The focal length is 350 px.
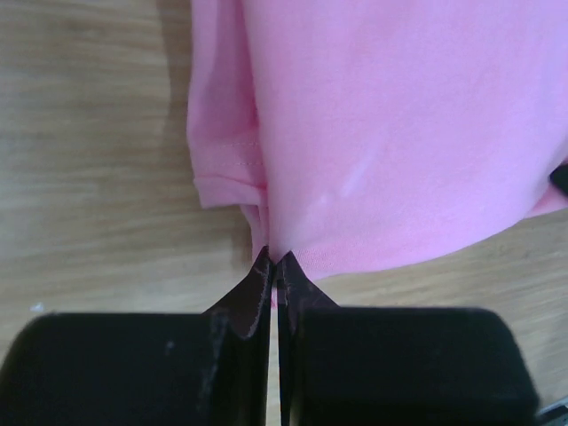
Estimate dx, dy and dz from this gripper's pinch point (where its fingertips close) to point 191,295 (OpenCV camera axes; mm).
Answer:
(-41, 19, 14)

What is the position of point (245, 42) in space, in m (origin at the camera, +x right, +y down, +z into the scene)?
(-0.014, -0.061, 0.123)

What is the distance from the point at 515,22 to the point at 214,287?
0.600ft

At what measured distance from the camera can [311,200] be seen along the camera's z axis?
5.85 inches

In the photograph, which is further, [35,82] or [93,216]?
[93,216]

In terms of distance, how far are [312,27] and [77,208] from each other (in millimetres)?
109

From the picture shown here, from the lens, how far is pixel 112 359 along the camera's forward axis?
0.031 m

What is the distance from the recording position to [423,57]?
145mm

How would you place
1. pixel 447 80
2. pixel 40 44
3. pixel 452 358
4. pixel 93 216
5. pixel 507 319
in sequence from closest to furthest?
pixel 452 358
pixel 40 44
pixel 93 216
pixel 447 80
pixel 507 319

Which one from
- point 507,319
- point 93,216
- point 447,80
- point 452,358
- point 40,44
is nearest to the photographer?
point 452,358

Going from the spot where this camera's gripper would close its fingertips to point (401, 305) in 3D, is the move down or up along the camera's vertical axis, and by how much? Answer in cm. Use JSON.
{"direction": "down", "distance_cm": 4.3}

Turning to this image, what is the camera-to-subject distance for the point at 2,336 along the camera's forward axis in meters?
0.137

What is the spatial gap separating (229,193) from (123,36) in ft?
0.211

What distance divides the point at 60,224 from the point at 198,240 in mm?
52

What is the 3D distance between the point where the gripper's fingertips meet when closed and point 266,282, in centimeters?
4.3

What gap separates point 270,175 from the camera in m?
0.140

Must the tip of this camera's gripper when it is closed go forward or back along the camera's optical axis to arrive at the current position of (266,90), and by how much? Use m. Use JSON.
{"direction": "back", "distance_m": 0.020}

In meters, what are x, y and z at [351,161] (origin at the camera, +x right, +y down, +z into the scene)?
(0.029, -0.023, 0.150)

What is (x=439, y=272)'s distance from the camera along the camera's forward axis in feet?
0.757

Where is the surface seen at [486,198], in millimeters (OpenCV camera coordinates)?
(112, -9, 191)

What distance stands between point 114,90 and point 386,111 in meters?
0.106

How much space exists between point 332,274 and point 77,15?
14.6cm

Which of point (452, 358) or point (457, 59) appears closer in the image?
point (452, 358)

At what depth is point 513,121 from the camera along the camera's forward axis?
177mm

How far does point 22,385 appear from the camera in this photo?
29mm

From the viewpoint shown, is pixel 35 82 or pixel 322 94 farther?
pixel 322 94

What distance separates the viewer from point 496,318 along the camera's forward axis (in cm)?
3.5
